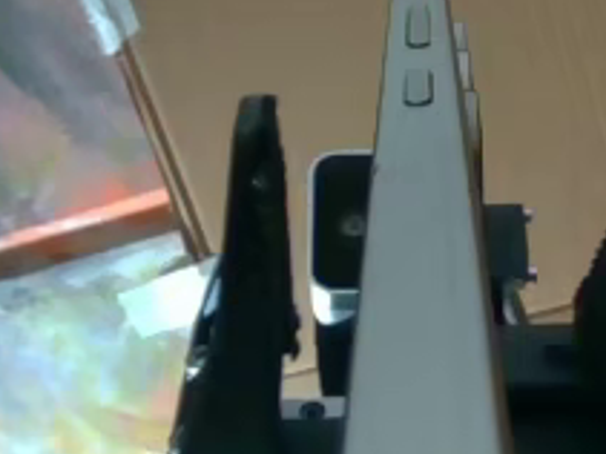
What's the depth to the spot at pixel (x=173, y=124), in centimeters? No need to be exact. 86
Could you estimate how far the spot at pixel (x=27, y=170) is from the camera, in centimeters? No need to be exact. 91
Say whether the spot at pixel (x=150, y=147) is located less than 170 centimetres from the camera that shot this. Yes.
